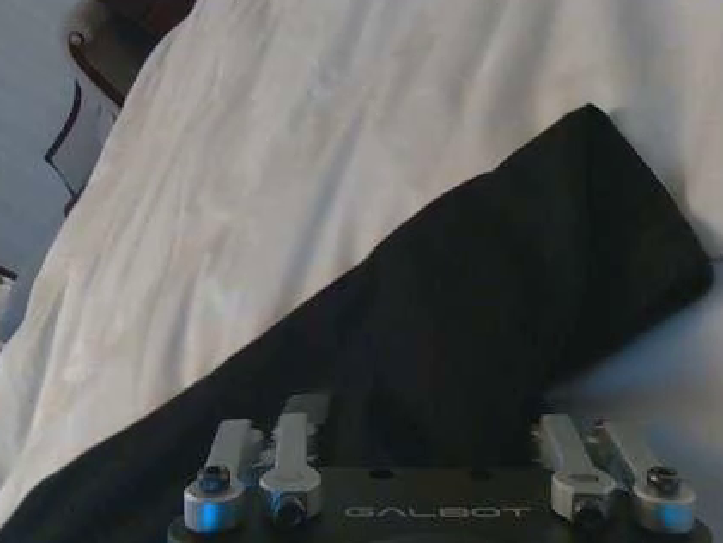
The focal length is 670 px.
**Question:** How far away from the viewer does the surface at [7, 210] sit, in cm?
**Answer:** Roughly 405.4 centimeters from the viewpoint.

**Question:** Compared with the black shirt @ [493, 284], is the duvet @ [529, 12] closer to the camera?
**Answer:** Nope.

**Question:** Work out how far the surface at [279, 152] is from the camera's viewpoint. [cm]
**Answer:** That's 46.6 centimeters.

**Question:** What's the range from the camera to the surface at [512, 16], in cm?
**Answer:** Around 32.2 centimeters.

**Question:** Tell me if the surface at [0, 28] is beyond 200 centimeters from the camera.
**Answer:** Yep.

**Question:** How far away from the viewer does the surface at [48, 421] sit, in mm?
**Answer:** The camera is 621 millimeters from the surface at [48, 421].

